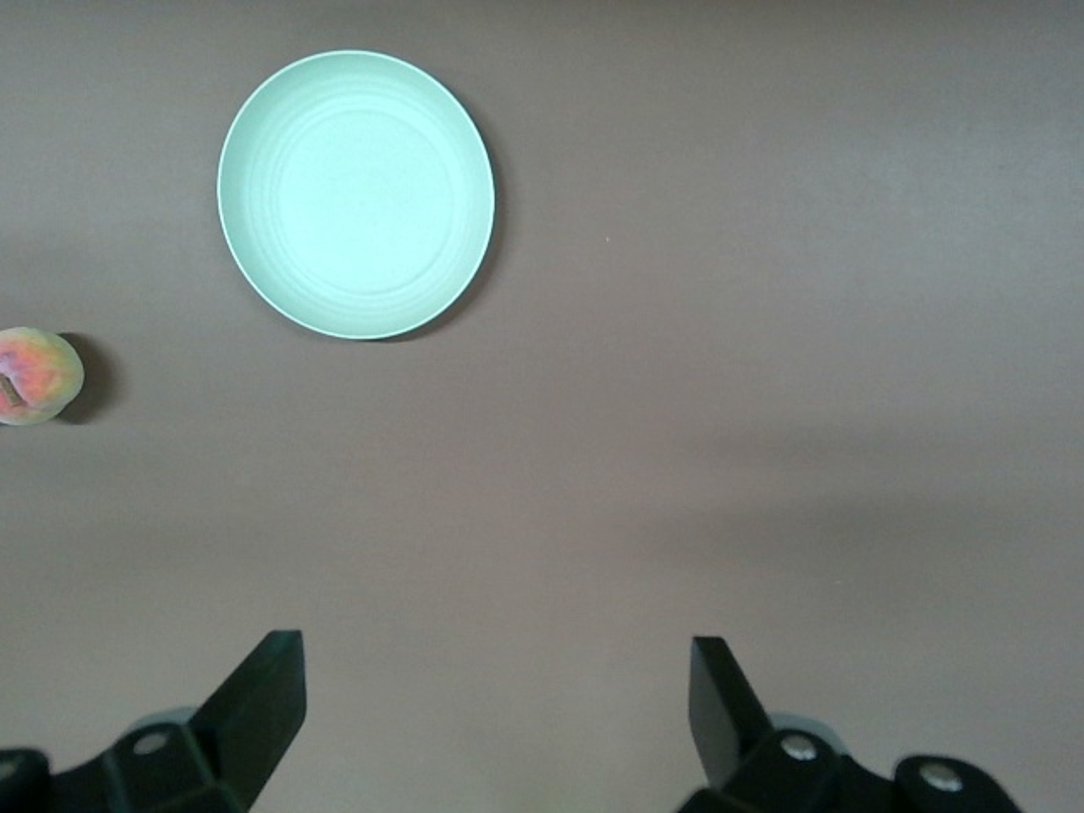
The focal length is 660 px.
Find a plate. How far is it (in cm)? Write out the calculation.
Position in the image: (356, 173)
Opposite edges: (355, 51), (355, 337)
Apparent size = 337 - 51 = 286 px
Actual size: about 22.7 cm
Distance = focal length * actual size / apparent size = 660 * 22.7 / 286 = 52.4 cm
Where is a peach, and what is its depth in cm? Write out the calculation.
Position in the image: (39, 363)
Opposite edges: (42, 331), (42, 420)
Apparent size = 420 - 331 = 89 px
Actual size: about 7.5 cm
Distance = focal length * actual size / apparent size = 660 * 7.5 / 89 = 55.6 cm
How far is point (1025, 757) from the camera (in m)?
0.629
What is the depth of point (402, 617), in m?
0.621
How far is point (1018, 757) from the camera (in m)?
0.629
